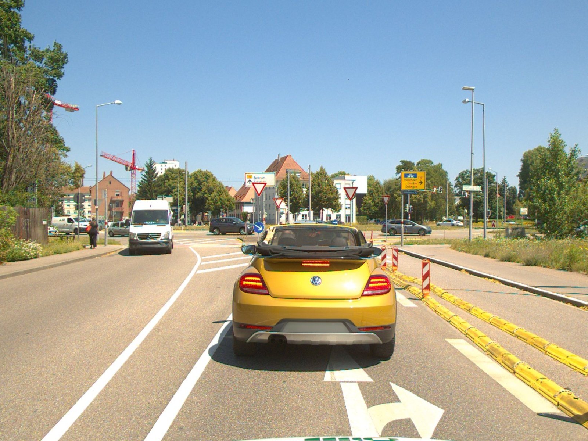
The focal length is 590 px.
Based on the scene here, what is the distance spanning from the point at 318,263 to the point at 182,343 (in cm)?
231

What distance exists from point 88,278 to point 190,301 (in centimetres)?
655

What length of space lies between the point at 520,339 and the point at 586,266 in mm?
9983

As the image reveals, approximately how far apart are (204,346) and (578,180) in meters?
33.0

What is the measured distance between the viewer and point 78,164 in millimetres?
46347

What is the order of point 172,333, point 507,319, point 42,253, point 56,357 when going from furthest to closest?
point 42,253 > point 507,319 > point 172,333 > point 56,357

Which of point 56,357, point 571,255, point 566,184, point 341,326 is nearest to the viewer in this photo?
point 341,326

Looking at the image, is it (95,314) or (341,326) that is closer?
(341,326)

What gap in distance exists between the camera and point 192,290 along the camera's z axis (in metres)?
13.2

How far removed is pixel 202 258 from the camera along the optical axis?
81.7 ft

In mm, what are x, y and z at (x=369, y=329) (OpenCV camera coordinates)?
(742, 1020, 5811)

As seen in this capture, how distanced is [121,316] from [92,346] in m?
2.33

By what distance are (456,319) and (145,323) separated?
15.3ft

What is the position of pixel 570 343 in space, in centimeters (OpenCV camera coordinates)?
(341, 145, 720)

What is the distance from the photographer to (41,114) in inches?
1114

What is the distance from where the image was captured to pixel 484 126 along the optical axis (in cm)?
4285

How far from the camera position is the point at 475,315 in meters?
9.59

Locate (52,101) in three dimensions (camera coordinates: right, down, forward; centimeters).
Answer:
(-1399, -658, 3498)

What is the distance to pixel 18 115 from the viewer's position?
28.3 m

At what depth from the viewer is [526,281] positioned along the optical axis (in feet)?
46.8

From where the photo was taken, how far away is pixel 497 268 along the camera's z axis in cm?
1778

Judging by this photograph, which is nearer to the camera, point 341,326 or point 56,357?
point 341,326

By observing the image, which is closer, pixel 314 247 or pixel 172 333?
pixel 314 247
